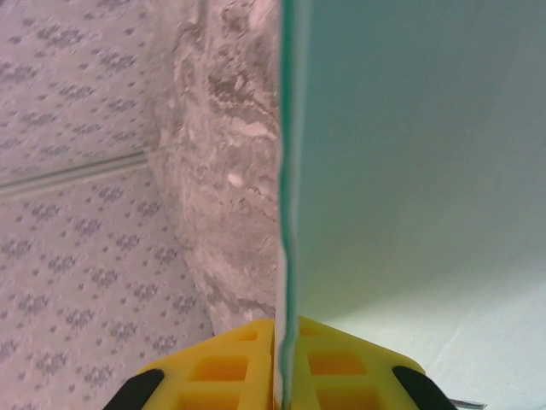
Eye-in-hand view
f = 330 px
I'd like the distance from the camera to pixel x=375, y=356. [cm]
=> roughly 7 centimetres
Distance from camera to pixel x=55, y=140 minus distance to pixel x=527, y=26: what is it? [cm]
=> roughly 50 centimetres
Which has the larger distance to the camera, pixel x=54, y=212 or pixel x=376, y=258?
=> pixel x=54, y=212
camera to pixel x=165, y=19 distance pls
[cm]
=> roughly 35 centimetres
